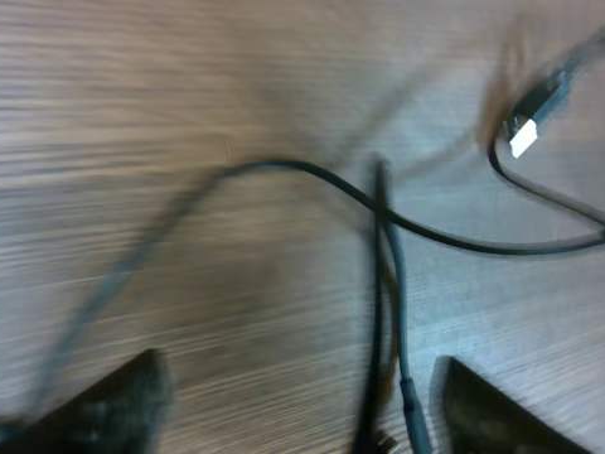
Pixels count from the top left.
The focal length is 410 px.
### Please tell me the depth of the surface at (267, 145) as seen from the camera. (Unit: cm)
About 14.5cm.

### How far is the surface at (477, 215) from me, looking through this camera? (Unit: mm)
192mm, roughly.

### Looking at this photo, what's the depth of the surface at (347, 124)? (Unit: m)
Somewhere near 0.156m.

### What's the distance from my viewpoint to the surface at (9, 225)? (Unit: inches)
Somewhere near 4.7in.

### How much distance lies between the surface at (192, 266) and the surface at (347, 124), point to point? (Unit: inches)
That's roughly 3.1in.

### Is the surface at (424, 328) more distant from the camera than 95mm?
Yes

